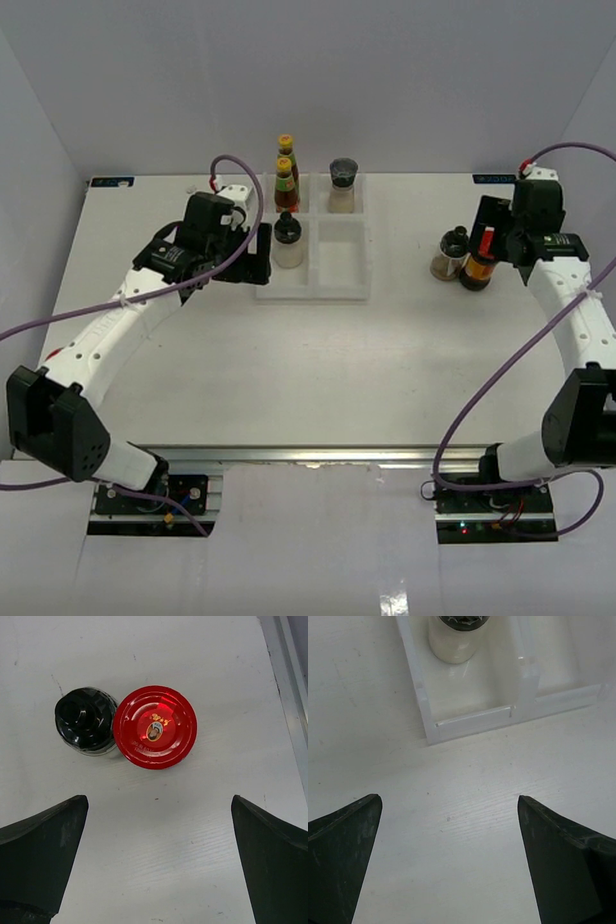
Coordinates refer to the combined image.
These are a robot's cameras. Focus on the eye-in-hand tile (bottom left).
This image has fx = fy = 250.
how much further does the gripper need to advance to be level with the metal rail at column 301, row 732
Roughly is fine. Approx. 18 cm.
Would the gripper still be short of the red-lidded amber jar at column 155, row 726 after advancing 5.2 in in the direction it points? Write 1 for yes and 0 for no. 0
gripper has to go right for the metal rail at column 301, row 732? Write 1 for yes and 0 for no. 1
